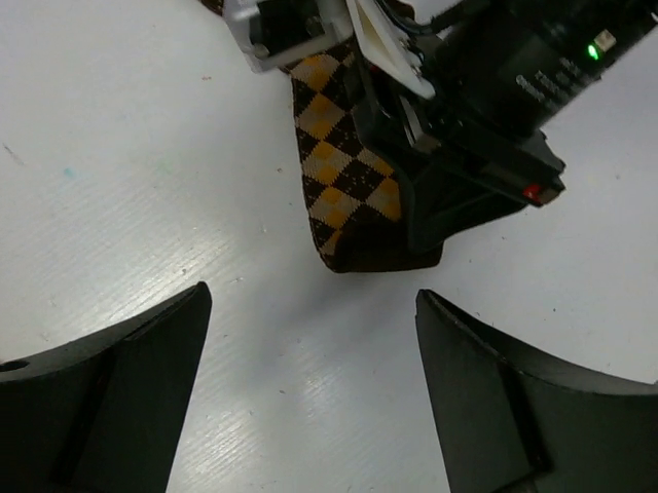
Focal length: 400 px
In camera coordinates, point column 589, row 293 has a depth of 286 mm.
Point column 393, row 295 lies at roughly 269 mm from the camera.
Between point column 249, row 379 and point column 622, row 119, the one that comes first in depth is point column 249, row 379.
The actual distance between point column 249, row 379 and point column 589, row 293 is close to 246 mm.
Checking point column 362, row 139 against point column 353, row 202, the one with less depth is point column 362, row 139.
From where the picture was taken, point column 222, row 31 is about 259 mm away.
